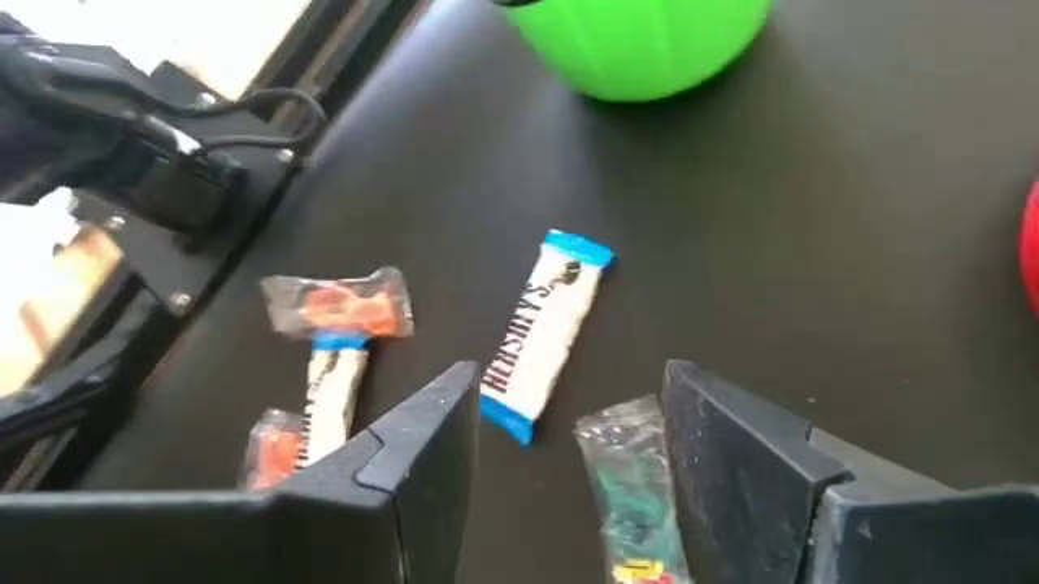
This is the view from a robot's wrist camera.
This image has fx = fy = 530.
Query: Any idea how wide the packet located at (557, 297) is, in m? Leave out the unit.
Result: 0.029
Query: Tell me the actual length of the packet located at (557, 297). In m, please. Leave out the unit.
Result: 0.093
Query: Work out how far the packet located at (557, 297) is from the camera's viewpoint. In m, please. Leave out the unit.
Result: 0.241
